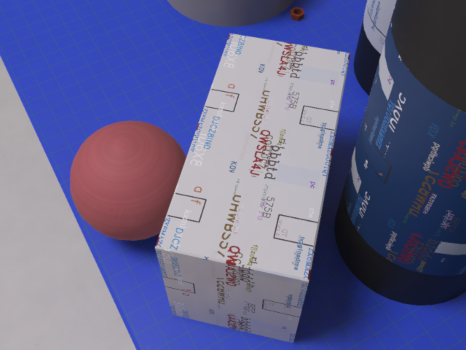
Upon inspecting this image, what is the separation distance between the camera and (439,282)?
29.5cm

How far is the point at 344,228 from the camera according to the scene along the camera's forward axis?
1.047 feet

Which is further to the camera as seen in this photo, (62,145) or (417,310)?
(62,145)

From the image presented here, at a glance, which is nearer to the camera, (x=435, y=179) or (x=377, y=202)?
(x=435, y=179)

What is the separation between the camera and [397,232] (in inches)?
10.63

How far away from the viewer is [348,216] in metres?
0.308

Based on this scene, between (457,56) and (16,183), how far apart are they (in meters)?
1.241

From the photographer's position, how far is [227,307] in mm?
288

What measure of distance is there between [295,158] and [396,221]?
0.177 ft

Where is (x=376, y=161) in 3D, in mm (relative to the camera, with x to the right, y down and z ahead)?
(62, -6, 255)

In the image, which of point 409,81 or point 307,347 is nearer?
point 409,81

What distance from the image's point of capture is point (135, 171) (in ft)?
0.967

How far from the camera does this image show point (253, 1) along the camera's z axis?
0.426 m

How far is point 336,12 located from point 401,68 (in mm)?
257

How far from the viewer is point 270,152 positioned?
0.909ft

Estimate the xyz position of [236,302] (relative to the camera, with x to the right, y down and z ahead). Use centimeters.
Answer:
(0.2, 6.1, 28.0)

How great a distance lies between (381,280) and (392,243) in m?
0.039
